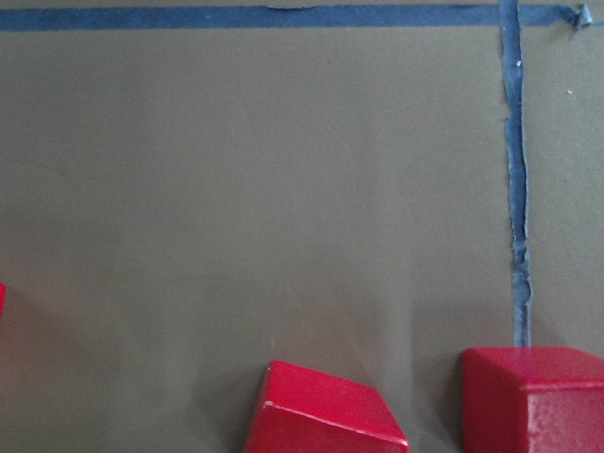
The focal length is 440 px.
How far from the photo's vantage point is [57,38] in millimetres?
193

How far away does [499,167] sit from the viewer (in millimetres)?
198

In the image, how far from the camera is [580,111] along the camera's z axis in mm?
200

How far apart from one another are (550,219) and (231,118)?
5.91 inches

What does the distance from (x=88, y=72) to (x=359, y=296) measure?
0.155 metres

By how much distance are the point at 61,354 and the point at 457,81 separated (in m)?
0.212

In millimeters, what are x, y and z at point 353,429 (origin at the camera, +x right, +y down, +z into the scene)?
(16, 65, 142)

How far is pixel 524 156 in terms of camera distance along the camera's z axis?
19.8 centimetres

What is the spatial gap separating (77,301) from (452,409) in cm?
17.0

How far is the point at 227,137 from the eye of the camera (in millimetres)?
194

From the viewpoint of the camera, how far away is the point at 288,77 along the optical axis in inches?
7.72

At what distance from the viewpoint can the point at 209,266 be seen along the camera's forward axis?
0.192 metres

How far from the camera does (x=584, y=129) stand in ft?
0.654

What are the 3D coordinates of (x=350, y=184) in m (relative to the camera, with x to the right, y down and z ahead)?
(0.021, -0.020, 0.195)

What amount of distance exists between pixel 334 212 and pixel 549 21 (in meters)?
0.133

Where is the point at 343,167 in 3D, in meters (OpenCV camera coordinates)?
(0.018, -0.027, 0.195)

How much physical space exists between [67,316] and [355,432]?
13.1 cm

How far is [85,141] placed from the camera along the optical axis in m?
0.192
